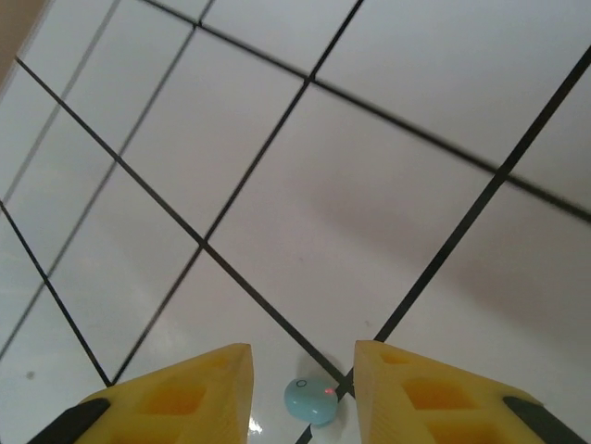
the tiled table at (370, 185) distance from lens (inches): 6.2
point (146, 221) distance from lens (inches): 8.5
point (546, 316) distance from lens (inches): 4.7
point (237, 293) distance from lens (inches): 7.0
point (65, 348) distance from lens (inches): 9.0
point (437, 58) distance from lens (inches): 6.1
